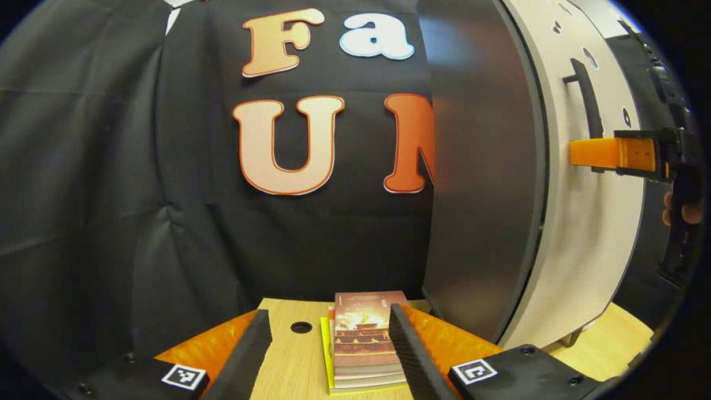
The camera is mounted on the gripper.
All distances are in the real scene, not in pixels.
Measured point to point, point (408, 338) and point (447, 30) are 54.7 cm apart.
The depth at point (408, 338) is 10.5 cm.
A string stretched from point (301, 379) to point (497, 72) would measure 69.2 cm.
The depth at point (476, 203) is 37.7 cm.
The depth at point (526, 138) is 23.6 cm.
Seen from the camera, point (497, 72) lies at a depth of 26.4 cm.
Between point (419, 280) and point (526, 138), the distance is 62.5 cm.
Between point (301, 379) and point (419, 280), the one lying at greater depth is point (419, 280).
